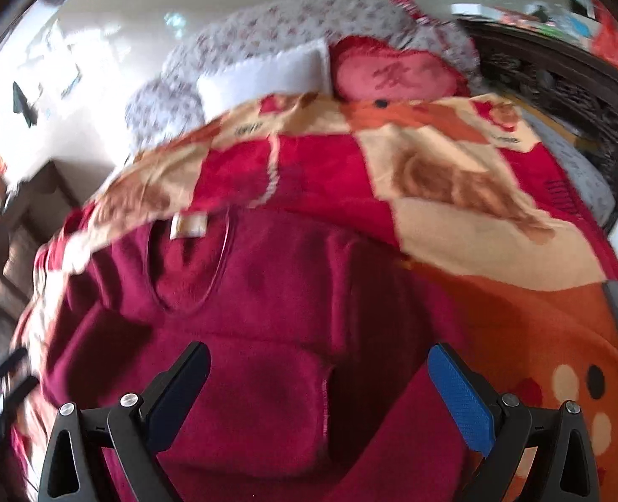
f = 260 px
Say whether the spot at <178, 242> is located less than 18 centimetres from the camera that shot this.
No.
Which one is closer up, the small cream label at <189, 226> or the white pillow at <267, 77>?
The small cream label.
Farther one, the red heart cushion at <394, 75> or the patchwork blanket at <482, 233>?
The red heart cushion.
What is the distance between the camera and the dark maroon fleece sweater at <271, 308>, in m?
0.178 metres.
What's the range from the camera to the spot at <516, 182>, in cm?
28.5 centimetres.
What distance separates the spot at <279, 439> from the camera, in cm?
12.7 centimetres.
